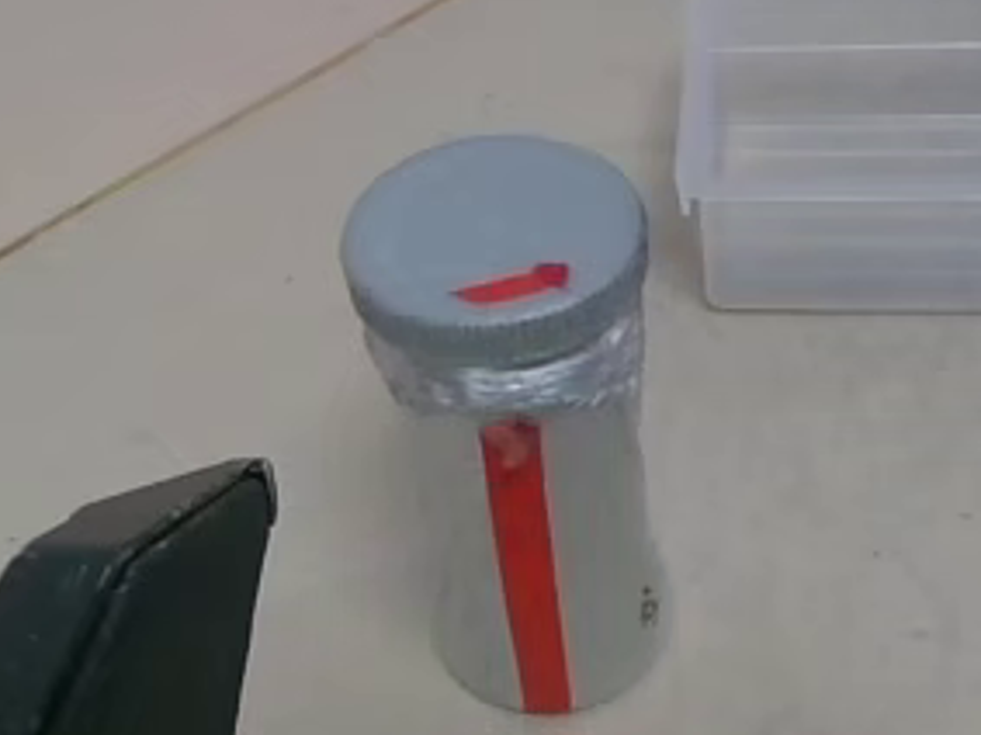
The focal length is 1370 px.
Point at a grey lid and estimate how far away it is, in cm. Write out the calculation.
Position in the image: (493, 251)
Edges: (341, 251), (646, 251)
Size in the image = 646 - 341 = 305 px
Actual size ≈ 4.6 cm
Distance from the camera = focal length * actual size / size in the image = 1370 * 4.6 / 305 = 20.7 cm
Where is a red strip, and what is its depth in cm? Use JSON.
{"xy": [507, 442], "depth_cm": 21.0}
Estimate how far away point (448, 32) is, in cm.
42.2
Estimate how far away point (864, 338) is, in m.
0.322
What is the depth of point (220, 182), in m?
0.380
